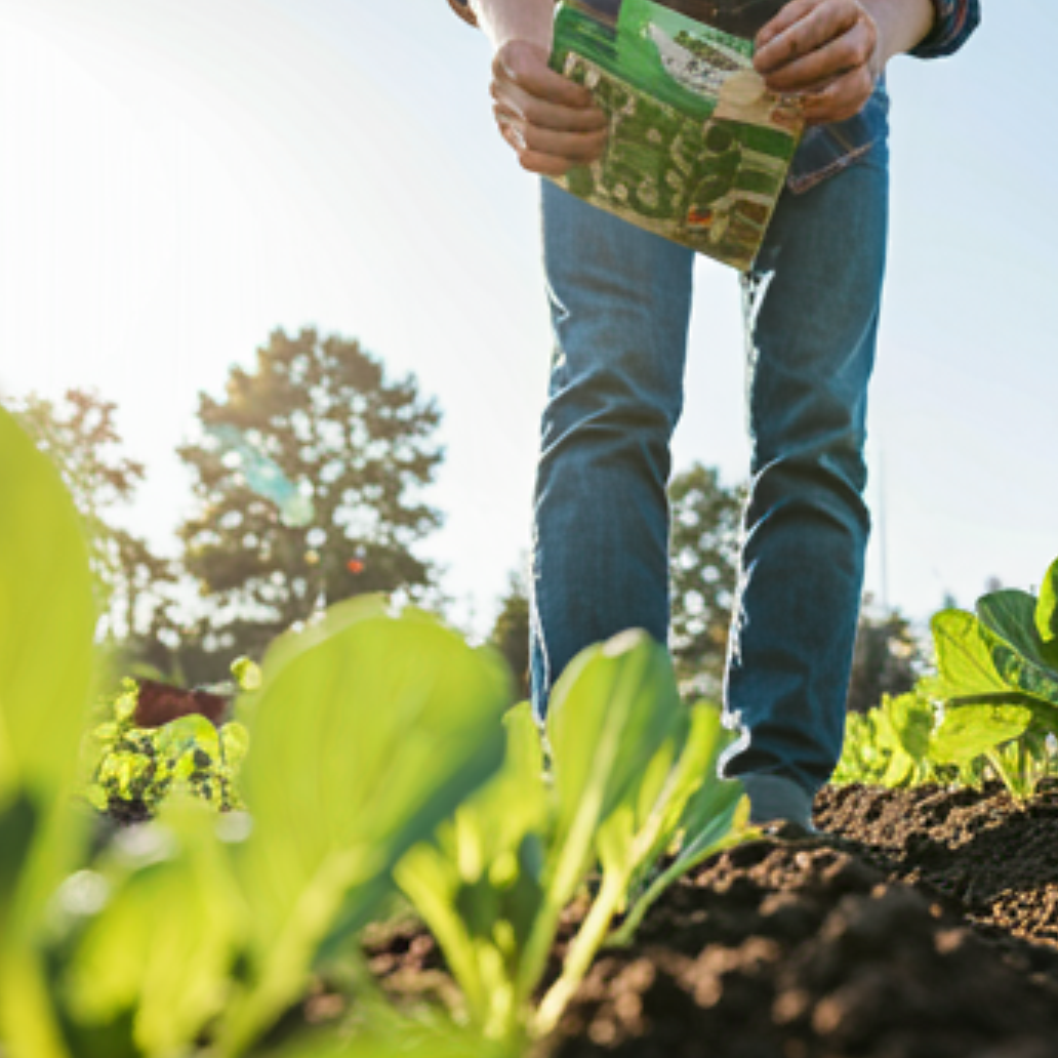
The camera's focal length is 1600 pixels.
[INFO] the seed packet at (678, 127) tip-to-tip length (millimeters): 279
[INFO] the green leaf at (355, 773) actual length (millimeters): 158
[INFO] the blue jeans at (785, 459) width across (millimeters): 329
[INFO] grip width for the green leaf at (355, 773) (millimeters): 73
